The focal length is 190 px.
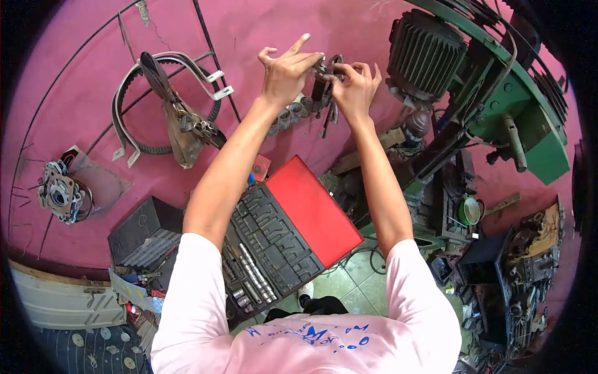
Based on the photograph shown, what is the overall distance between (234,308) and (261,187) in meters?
0.44

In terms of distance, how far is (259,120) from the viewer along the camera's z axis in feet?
1.04

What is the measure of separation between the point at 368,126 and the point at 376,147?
1.77 inches

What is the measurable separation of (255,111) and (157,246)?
0.58 meters

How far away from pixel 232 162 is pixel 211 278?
18.1cm

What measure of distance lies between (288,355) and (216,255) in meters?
0.17

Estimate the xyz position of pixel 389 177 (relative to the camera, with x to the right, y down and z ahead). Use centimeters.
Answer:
(18.0, -1.9, 33.1)

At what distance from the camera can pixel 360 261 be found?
50.43 inches

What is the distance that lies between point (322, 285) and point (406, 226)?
1141mm

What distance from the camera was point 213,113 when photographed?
443 millimetres

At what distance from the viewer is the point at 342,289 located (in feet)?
4.04

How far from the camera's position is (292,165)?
68.9 centimetres

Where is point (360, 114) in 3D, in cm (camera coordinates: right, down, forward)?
(13.1, -14.4, 34.3)

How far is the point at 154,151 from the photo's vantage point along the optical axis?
38.9 cm

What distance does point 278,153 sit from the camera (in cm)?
87.4

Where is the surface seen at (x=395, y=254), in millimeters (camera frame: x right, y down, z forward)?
(176, 116, 284)

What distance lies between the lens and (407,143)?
1617mm

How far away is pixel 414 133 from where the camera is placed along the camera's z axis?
4.739ft

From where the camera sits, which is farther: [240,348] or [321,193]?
[321,193]
